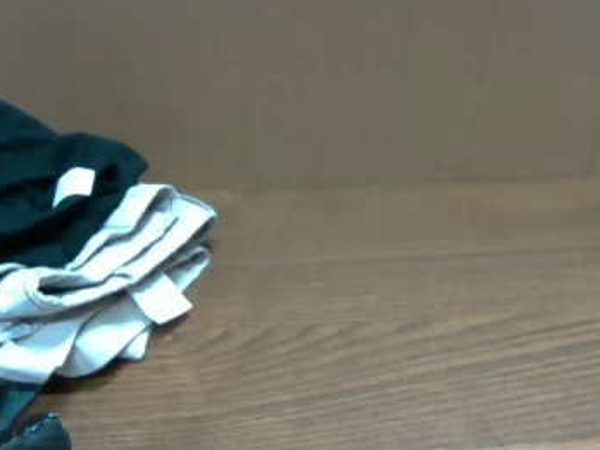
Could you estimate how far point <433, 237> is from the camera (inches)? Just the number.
20.3

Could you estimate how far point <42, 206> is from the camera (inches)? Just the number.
16.1

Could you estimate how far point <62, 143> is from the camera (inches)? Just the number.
18.7

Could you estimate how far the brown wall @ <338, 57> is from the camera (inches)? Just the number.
21.8

